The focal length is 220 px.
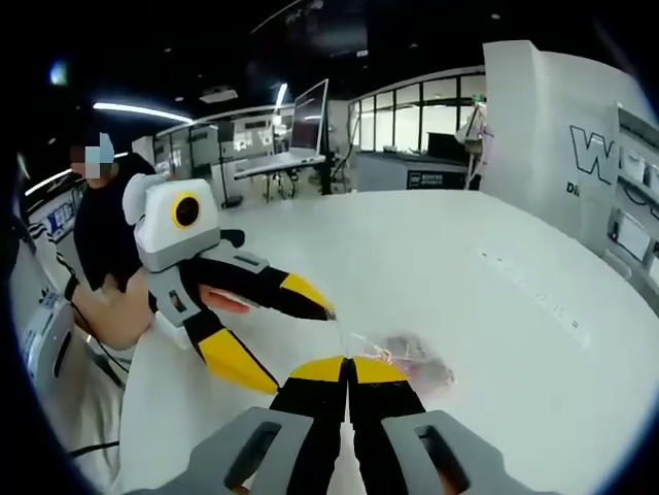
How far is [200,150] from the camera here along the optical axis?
13.355 feet

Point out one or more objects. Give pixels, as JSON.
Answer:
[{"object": "broad white desk", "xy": [535, 309]}, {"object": "clear resealable bag", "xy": [404, 356]}]

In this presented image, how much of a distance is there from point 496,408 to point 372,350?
0.148 meters

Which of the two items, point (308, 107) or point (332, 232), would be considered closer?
point (332, 232)

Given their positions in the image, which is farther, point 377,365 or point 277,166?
point 277,166

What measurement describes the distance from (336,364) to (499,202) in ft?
3.454

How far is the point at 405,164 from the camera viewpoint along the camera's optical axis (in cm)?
210.1

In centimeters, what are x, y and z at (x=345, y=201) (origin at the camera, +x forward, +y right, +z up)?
(64.7, 0.8, 17.2)

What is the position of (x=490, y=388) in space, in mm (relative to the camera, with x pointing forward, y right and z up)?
(150, 146, -129)

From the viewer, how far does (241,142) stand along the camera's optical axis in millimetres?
4225

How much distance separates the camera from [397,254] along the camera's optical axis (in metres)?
0.374

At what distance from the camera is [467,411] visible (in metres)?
0.135

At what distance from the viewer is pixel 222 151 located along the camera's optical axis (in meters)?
3.021

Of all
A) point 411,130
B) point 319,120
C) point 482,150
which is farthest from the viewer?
point 411,130

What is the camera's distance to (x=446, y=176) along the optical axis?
7.518 ft

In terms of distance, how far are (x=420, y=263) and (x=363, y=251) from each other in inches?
3.97

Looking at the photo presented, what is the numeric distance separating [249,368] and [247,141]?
18.025 ft

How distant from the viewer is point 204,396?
0.472 ft
